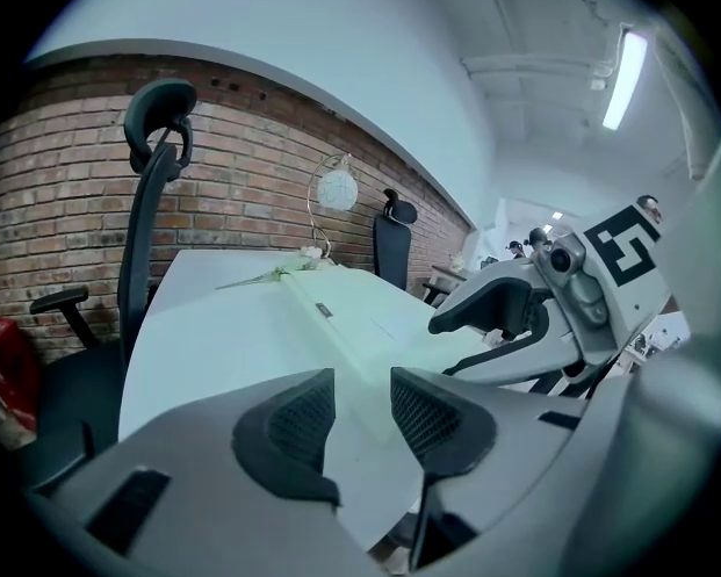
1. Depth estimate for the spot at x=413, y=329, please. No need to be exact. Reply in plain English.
In this image, the depth of the spot at x=413, y=329 is roughly 257 mm.
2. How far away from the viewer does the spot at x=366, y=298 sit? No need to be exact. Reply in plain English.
The range from the camera to the spot at x=366, y=298 is 319 mm.
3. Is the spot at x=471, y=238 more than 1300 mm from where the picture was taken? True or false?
true
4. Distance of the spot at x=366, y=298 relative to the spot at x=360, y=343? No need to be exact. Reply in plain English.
Taking depth into account, the spot at x=360, y=343 and the spot at x=366, y=298 are 130 mm apart.
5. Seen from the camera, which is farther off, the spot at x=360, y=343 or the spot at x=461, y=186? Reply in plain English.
Of the spot at x=360, y=343 and the spot at x=461, y=186, the more distant from the viewpoint is the spot at x=461, y=186.
